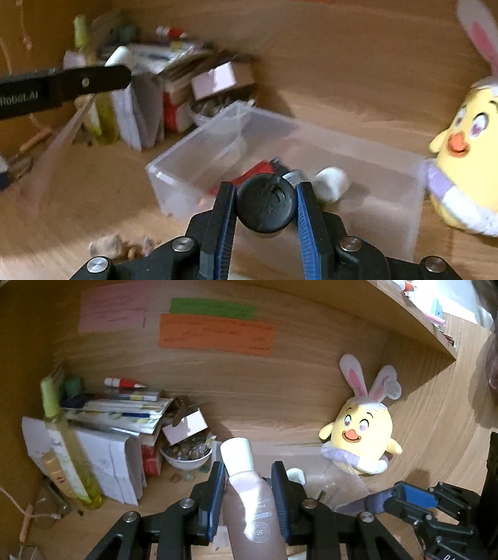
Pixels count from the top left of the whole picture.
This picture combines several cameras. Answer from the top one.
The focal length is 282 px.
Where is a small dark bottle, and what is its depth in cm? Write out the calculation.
Pixel: (266, 201)
Endpoints: (263, 234), (269, 172)
Span in the image = sqrt((269 - 263)**2 + (234 - 172)**2) = 62 px
True span ~ 2.5 cm
Distance = focal length * true span / span in the image = 282 * 2.5 / 62 = 11.4 cm
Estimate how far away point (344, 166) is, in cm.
33.9
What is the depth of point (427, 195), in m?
0.324
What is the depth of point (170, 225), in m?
0.299
